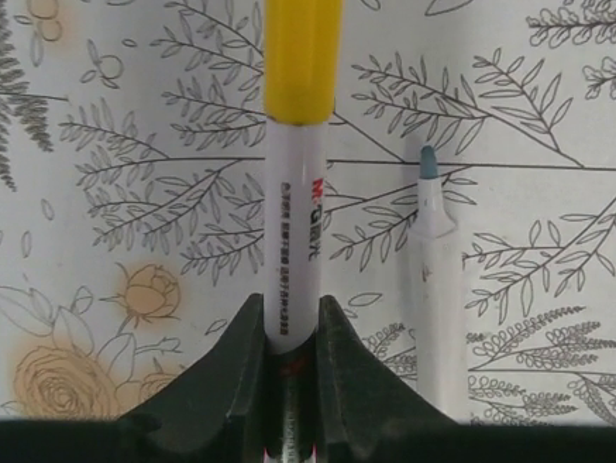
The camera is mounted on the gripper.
<question>If I'm looking through this camera, how far away is the point at (502, 256)?
a. 0.285 m
b. 0.149 m
c. 0.078 m</question>
<answer>b. 0.149 m</answer>
<question>So how far away from us is the point at (501, 58) in this picture?
a. 0.134 m
b. 0.073 m</question>
<answer>a. 0.134 m</answer>
<question>Please report the distance between the lens and the point at (384, 281).
a. 0.931 m
b. 0.158 m
c. 0.516 m
d. 0.286 m</question>
<answer>b. 0.158 m</answer>
<question>How far off is the point at (255, 316) from the point at (501, 58)?
a. 0.038 m
b. 0.078 m</question>
<answer>b. 0.078 m</answer>
<question>Estimate the camera's range to the point at (415, 249).
a. 0.152 m
b. 0.108 m</question>
<answer>a. 0.152 m</answer>
<question>Measure the point at (289, 59) to the point at (384, 281), straight line.
a. 0.085 m
b. 0.032 m
c. 0.019 m
d. 0.052 m</question>
<answer>a. 0.085 m</answer>
<question>What's the camera-distance offset of the point at (255, 316) beyond the point at (289, 59)?
a. 0.037 m
b. 0.025 m
c. 0.017 m
d. 0.055 m</question>
<answer>a. 0.037 m</answer>
<question>Tell me the distance from the viewpoint to the point at (295, 220).
a. 0.058 m
b. 0.097 m</question>
<answer>b. 0.097 m</answer>
